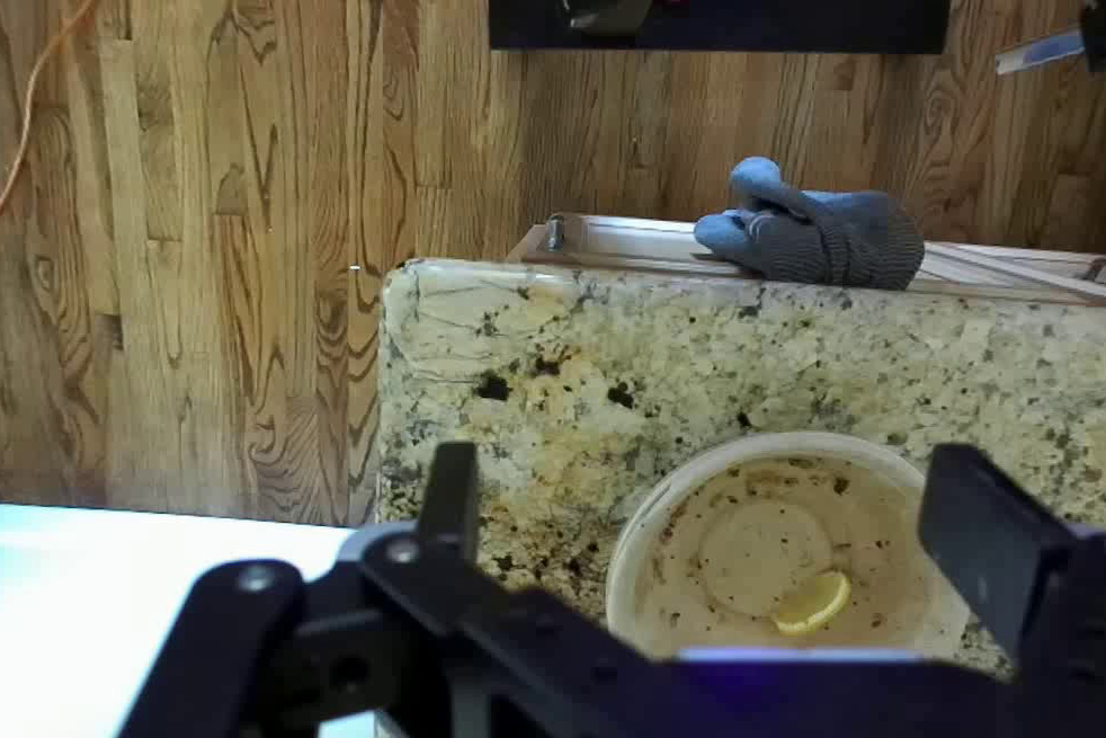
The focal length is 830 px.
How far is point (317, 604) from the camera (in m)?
0.11
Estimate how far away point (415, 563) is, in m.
0.11
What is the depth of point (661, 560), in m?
0.51
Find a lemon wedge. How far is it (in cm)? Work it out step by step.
Pixel: (812, 604)
Opposite edges: (779, 628), (848, 579)
Apparent size = √((848 - 779)² + (628 - 579)²) = 85 px
Physical size ≈ 5.3 cm
Depth = focal length × physical size / apparent size = 830 × 5.3 / 85 = 51.8 cm
